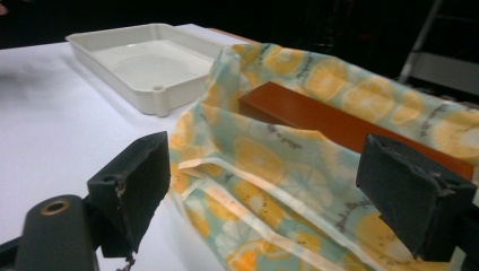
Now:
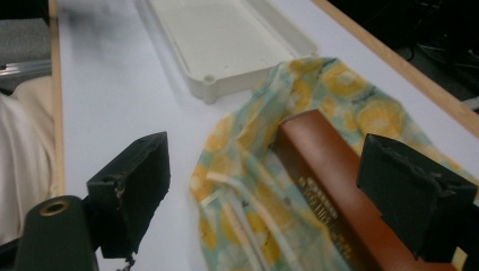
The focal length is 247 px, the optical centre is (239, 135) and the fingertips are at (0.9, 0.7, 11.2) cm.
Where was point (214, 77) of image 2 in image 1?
[162, 86]
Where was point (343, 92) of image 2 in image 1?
[286, 69]
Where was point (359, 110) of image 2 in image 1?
[305, 79]
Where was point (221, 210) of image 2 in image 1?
[205, 194]
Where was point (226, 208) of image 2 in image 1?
[209, 191]
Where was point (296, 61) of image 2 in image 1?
[237, 45]
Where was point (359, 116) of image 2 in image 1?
[307, 84]
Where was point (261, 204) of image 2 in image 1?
[246, 171]
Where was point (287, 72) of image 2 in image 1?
[232, 52]
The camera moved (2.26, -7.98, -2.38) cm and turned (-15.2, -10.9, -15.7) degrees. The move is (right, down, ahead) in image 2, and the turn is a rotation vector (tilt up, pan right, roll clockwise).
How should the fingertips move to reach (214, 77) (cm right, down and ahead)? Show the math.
In image 1: (162, 86)
Lens distortion: small
Without the rotation = (162, 86) rotated by (15.2, 10.9, 15.7) degrees = (232, 2)
Parallax in y = 2 − 77 = -75 px
Pixels from centre = 2 − 135 = -133 px
Depth = (focal length × move down − pixels from centre × move ahead) / parallax = (247 × (-7.98) − (-133) × (-2.38)) / (-75) = (-1971.06 − 316.54) / (-75) = -2287.6 / (-75) = 30.5 cm
Right of the camera = (x − centre x) × depth / focal length = (214 − 239) × 30.5 / 247 = -3.1 cm
Down from the camera = (y − centre y) × depth / focal length = (77 − 135) × 30.5 / 247 = -7.2 cm
Offset = (right, down, depth) − fingertips = (-3.1, -7.2, 30.5) − (0.9, 0.7, 11.2) = (-4.0, -7.9, 19.3) cm
Would closing now pinch that exact spot? no
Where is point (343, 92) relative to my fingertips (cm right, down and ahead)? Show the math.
In image 1: (286, 69)
Lens distortion: small
Without the rotation = (286, 69) rotated by (15.2, 10.9, 15.7) degrees = (375, 11)
Parallax in y = 11 − 92 = -81 px
Pixels from centre = 11 − 135 = -124 px
Depth = (focal length × move down − pixels from centre × move ahead) / parallax = (247 × (-7.98) − (-124) × (-2.38)) / (-81) = (-1971.06 − 295.12) / (-81) = -2266.18 / (-81) = 28.0 cm
Right of the camera ≈ 12.0 cm
Down from the camera ≈ -4.9 cm
Offset = (right, down, depth) − fingertips = (12.0, -4.9, 28.0) − (0.9, 0.7, 11.2) = (11.1, -5.6, 16.8) cm
Would closing now pinch that exact spot? no
